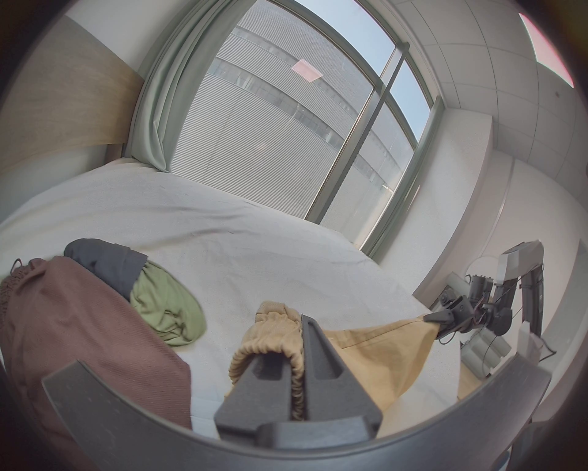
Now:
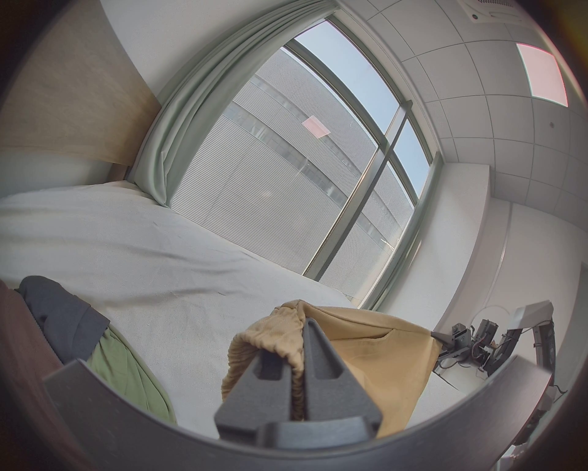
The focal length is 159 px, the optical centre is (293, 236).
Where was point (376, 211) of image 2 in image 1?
[377, 155]
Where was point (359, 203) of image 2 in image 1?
[356, 144]
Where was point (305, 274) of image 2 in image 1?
[306, 218]
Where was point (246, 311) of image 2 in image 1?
[254, 244]
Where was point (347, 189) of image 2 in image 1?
[344, 132]
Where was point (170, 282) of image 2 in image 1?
[188, 227]
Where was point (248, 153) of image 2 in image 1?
[238, 105]
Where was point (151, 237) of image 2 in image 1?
[163, 197]
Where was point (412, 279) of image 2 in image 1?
[411, 223]
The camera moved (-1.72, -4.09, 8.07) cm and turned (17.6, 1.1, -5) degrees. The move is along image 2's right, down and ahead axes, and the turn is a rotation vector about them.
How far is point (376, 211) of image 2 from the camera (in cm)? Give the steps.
Same point in image 1: (377, 155)
Lens distortion: too large to triangulate
Depth by eye ≈ 161.2 cm
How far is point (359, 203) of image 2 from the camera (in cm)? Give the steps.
Same point in image 1: (356, 144)
Lens distortion: too large to triangulate
Depth by eye ≈ 140.7 cm
